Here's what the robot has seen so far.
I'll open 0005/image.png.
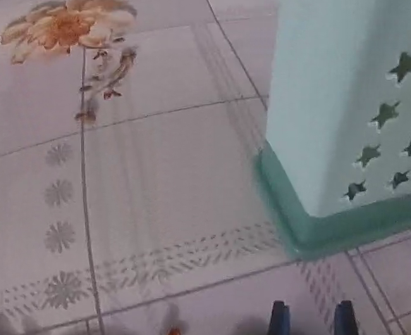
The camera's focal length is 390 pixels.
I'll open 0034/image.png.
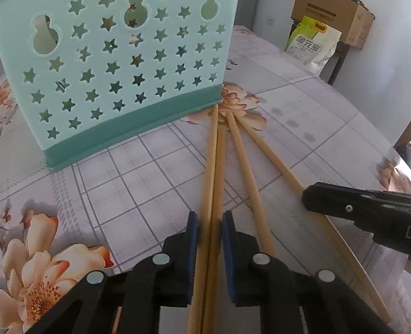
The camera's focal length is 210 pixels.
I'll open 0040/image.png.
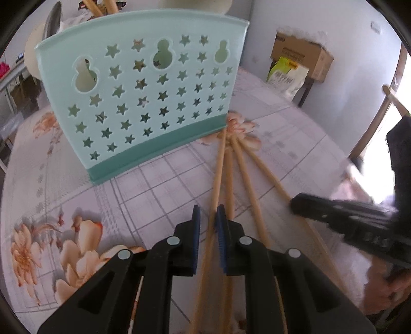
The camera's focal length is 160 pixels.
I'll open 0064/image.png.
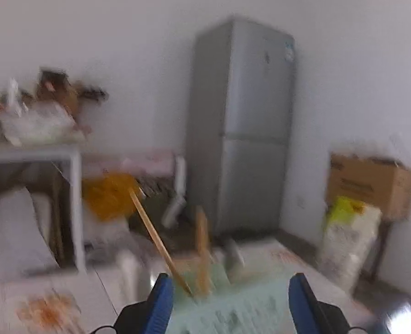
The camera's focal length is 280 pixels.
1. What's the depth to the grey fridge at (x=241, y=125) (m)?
1.943
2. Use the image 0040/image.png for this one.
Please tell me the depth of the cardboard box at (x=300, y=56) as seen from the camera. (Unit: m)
0.807
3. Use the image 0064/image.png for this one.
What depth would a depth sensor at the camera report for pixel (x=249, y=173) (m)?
2.029
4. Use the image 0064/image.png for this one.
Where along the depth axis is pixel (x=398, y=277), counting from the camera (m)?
1.312
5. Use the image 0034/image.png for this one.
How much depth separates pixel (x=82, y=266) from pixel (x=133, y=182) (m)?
0.043
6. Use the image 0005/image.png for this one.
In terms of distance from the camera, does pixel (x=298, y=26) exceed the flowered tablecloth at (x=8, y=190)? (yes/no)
No.
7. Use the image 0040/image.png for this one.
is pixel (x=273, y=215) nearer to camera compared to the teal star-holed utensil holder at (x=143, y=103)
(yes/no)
No.
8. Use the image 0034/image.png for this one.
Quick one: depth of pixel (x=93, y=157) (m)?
0.155
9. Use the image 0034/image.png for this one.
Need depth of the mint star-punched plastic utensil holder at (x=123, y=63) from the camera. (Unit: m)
0.126
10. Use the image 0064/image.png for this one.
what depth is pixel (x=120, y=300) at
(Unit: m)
0.430
